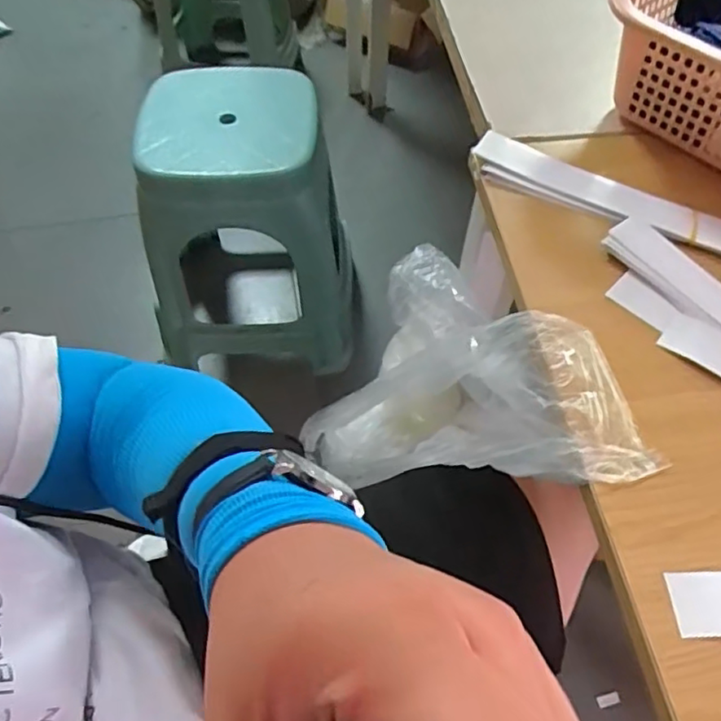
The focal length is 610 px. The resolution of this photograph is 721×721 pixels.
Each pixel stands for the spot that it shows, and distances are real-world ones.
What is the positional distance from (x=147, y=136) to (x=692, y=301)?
90.8 centimetres

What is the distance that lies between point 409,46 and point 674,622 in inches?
80.85

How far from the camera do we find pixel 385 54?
2.028 meters

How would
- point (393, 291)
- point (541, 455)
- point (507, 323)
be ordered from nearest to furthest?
point (541, 455) → point (507, 323) → point (393, 291)

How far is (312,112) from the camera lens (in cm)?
115.0

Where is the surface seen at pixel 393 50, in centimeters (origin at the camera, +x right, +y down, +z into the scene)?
(10.7, -101.6, 202.1)

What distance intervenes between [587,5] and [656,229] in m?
0.398

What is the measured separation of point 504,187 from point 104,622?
0.449 meters

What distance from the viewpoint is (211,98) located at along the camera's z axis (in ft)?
3.405

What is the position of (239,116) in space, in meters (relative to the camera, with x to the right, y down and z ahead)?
(-0.209, -0.419, 1.058)

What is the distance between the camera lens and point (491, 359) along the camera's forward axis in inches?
19.34

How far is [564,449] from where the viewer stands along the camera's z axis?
0.406 m

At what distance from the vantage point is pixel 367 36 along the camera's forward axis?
195.5 centimetres

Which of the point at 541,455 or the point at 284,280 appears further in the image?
the point at 284,280

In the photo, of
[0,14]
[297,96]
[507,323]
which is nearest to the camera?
[507,323]

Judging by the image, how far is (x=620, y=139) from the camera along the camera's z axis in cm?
58.5

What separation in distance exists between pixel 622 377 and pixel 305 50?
2.043 meters

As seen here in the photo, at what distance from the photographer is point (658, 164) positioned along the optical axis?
0.581m

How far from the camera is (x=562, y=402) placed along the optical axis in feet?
1.373

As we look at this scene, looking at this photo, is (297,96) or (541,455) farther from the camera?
(297,96)

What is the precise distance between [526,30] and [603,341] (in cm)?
45.8

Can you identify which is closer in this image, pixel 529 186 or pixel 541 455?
pixel 541 455

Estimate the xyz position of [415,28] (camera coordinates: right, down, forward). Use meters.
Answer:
(0.174, -1.042, 1.935)
